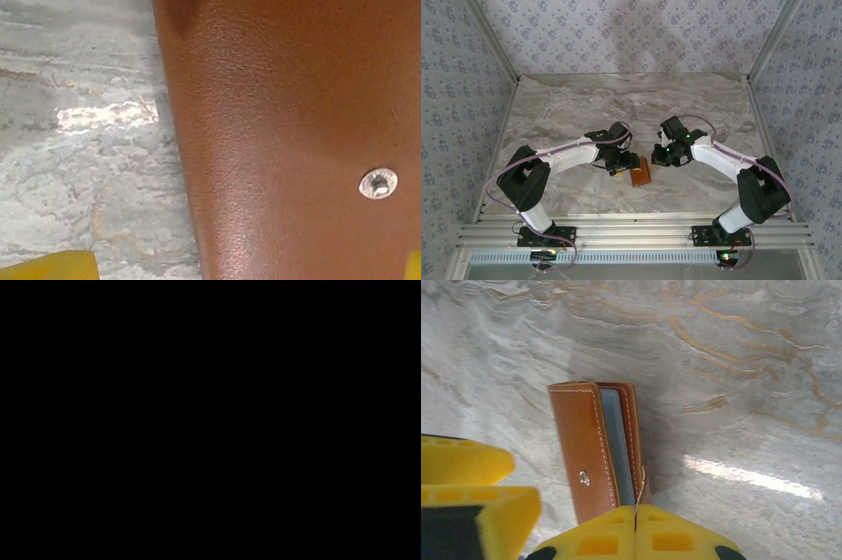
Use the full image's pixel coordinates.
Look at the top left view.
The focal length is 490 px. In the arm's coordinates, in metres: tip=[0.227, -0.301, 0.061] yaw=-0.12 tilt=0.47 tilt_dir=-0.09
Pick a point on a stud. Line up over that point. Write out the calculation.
Stud: at (377, 183)
Spot straight below the gripper: (192, 190)
Offset right in the picture ≈ 0.040 m
Offset up in the picture ≈ 0.003 m
Picture right, in the arm's axes = (cos(yaw), sin(yaw)) = (cos(-0.12), sin(-0.12)) = (0.993, -0.120)
Picture up, in the arm's axes = (-sin(yaw), cos(yaw)) = (0.120, 0.993)
Move = offset right × picture right + offset up × picture up = 0.040 × (0.993, -0.120) + 0.003 × (0.120, 0.993) = (0.040, -0.002) m
Target = tip + move = (0.227, -0.301) + (0.040, -0.002) = (0.267, -0.303) m
Distance to move = √(0.040² + (-0.002)²) = 0.040 m
Lined up before moving (within 0.02 m)? 0.040 ≥ 0.02, so no
